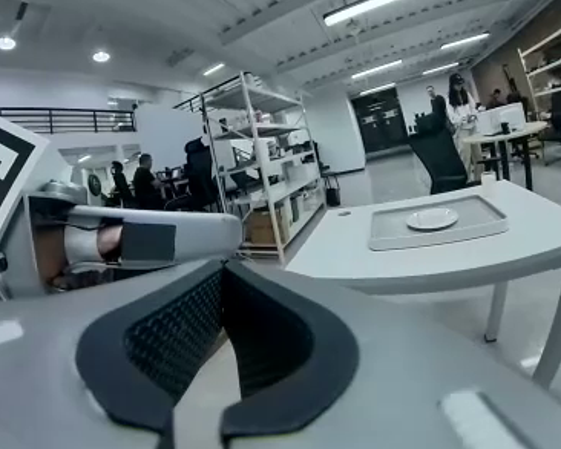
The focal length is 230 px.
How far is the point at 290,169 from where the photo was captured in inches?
104.31

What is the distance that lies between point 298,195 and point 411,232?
6.237ft

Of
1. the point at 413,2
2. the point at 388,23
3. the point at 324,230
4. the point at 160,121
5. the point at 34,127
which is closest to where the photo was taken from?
the point at 324,230

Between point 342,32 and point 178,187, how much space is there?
2.878 meters

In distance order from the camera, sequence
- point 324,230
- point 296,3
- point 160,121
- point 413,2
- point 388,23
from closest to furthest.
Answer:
point 324,230 < point 296,3 < point 413,2 < point 388,23 < point 160,121

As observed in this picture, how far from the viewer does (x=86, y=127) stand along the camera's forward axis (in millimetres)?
3944

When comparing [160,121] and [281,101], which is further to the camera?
[160,121]

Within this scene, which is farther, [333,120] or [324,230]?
[333,120]

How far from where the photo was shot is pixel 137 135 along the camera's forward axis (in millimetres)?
5221

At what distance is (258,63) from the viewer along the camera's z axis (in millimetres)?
2517

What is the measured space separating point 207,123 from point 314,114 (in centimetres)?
321.8

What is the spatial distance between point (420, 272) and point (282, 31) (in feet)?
9.067

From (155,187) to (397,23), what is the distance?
12.118 feet

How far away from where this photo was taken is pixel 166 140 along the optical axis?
5335mm

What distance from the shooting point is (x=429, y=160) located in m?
1.385

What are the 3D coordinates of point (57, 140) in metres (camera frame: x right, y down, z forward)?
(-4.868, -1.554, 3.378)

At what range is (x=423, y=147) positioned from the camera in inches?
54.82

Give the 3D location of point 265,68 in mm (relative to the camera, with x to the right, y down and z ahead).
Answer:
(-129, -2130, 2704)

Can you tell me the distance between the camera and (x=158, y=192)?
2.262 meters

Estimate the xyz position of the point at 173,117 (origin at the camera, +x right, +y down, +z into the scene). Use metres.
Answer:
(-2.876, -2.845, 5.336)

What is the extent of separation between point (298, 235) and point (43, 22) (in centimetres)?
495.4

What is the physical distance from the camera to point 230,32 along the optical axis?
1.693 metres

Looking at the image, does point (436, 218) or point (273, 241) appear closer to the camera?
point (436, 218)
